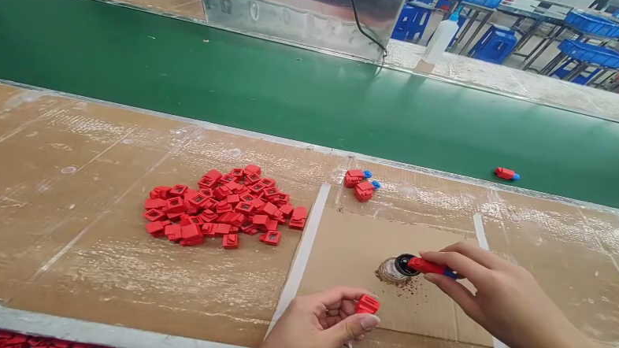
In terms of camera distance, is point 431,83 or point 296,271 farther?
point 431,83

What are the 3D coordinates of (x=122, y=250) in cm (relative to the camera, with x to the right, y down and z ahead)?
(-22.2, 12.3, 30.9)

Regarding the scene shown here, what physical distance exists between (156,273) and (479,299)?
340 millimetres

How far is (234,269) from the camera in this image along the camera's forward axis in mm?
300

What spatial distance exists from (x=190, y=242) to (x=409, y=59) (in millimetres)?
1126

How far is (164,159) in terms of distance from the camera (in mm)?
431

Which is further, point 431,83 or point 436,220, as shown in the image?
point 431,83

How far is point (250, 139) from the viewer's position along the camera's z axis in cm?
49.6

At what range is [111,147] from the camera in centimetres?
44.0

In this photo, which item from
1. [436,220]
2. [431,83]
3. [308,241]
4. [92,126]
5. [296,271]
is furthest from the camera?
[431,83]

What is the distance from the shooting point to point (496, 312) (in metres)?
0.178

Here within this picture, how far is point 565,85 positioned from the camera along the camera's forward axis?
1.098 meters

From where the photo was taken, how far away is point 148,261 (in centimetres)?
30.1

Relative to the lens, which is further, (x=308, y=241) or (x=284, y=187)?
(x=284, y=187)

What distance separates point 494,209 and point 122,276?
57.3 cm

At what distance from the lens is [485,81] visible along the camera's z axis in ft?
3.158

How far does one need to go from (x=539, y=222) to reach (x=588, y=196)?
334 millimetres

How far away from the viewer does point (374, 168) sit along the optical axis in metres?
0.473

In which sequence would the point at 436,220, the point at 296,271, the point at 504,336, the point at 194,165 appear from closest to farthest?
the point at 504,336, the point at 296,271, the point at 436,220, the point at 194,165

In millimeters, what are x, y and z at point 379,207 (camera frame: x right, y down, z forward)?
(115, 74, 398)

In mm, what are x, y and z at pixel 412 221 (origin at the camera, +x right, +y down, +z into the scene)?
(165, 101, 380)

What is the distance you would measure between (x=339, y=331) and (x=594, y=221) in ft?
1.958

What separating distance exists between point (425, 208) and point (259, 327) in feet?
1.076
